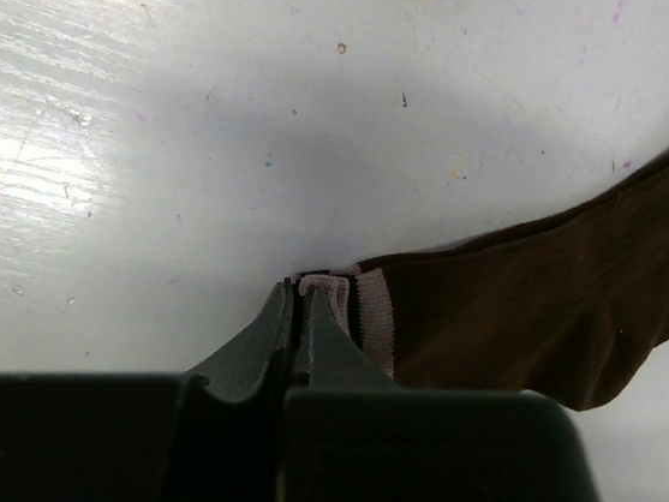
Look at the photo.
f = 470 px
Could you estimate how far the surface at (569, 389) is from the camera?
[A] 34.2 centimetres
[B] 21.0 centimetres
[C] 12.9 centimetres
B
What distance separates the surface at (7, 22) from the camera?
[A] 11.1 centimetres
[B] 23.5 centimetres
A
I want the depth gap: how far behind the surface at (54, 371) is the surface at (584, 291)?
[A] 4.7 centimetres
[B] 10.2 centimetres
A
What's the camera's distance to the surface at (322, 381)?
[A] 7.7 centimetres
[B] 16.0 centimetres
[C] 3.7 centimetres
A
